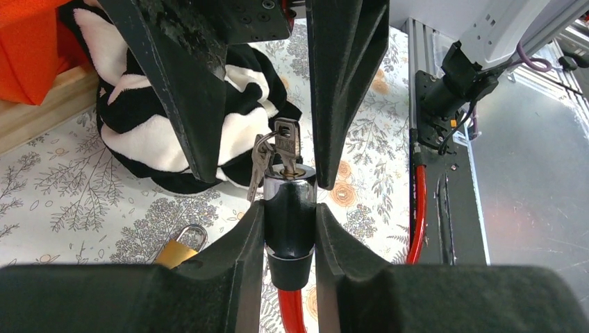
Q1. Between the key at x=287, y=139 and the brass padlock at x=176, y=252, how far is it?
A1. About 23.0 centimetres.

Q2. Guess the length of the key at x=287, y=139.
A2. About 2.4 centimetres.

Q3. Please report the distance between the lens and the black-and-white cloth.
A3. About 28.5 centimetres.

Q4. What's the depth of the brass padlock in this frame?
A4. About 30.0 centimetres.

